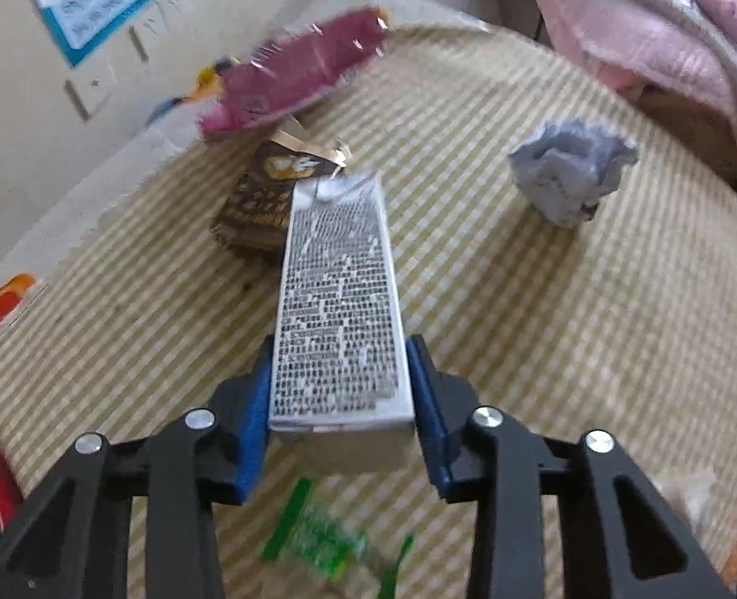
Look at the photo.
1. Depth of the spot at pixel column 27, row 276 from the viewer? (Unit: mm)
approx. 192 mm
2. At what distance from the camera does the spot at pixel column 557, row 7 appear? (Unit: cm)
approx. 40.0 cm
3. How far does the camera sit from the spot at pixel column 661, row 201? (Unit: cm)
approx. 21.6 cm
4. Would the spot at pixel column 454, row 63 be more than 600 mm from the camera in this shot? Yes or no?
no
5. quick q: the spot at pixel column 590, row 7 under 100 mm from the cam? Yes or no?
no
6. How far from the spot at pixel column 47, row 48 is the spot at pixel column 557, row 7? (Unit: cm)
approx. 77.7 cm
